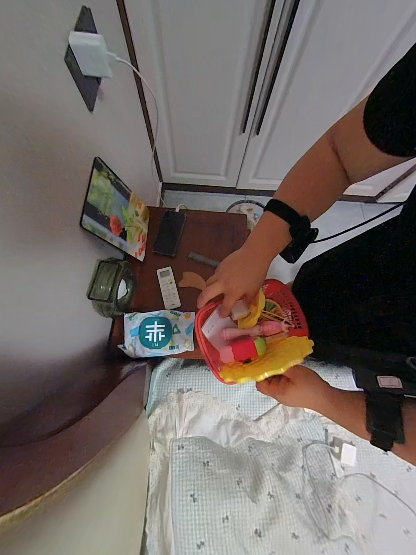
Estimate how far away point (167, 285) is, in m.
0.617
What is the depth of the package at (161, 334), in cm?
55.9
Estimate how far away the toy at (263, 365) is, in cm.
33.6
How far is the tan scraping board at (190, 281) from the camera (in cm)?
64.5
